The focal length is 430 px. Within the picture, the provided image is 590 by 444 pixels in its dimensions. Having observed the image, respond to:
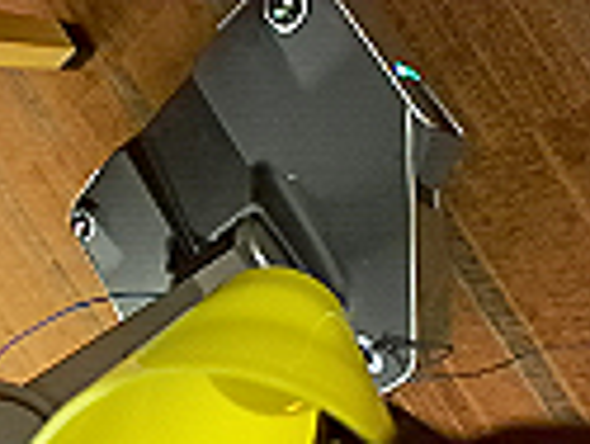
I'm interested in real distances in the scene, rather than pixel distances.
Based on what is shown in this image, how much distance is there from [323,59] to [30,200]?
112.0cm

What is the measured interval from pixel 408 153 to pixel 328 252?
0.163 m

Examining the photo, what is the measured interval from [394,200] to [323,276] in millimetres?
134

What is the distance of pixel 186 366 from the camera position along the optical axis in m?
0.101

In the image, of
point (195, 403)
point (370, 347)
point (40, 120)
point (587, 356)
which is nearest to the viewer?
point (195, 403)

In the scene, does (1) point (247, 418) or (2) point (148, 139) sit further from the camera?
(2) point (148, 139)

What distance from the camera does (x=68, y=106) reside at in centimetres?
109.1

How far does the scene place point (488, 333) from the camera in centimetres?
84.5

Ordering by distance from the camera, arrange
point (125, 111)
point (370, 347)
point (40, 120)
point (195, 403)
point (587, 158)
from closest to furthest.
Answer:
point (195, 403) → point (370, 347) → point (587, 158) → point (125, 111) → point (40, 120)

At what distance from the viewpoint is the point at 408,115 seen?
0.493 meters

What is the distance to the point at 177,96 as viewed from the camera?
69.7 centimetres

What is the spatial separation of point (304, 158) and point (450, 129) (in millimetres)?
189

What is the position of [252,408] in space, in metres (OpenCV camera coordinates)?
(-0.015, 0.065, 0.147)

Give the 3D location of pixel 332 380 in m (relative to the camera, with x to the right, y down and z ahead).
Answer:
(0.009, 0.039, 0.104)

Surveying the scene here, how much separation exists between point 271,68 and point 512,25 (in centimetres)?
40.9

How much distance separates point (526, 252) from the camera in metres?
0.774

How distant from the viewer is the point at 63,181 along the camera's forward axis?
118.5cm

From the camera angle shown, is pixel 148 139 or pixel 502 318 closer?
pixel 148 139

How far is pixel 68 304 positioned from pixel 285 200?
1102 millimetres

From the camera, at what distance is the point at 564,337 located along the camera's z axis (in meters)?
0.794

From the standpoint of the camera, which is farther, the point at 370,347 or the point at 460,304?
the point at 460,304

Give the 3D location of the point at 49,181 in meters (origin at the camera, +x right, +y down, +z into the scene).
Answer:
(-0.699, -0.115, 1.208)

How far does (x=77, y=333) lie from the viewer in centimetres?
138.3
